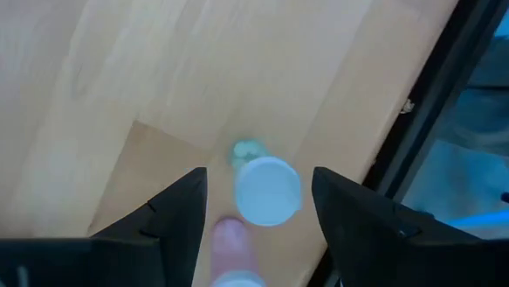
Q1. How should I move — left/right, up/down — so the gripper aims at the white-capped medicine bottle at (266, 192)? I need it in m.
A1. 0.003 metres to the right, then 0.005 metres down.

Q2. how much to nudge the hand left or right for the green-capped bottle at (246, 150)
I need it in m.
A2. 0.002 metres to the left.

Q3. What's the approach distance from the fingertips to the green-capped bottle at (246, 150)? I need it in m.
A3. Around 0.054 metres.

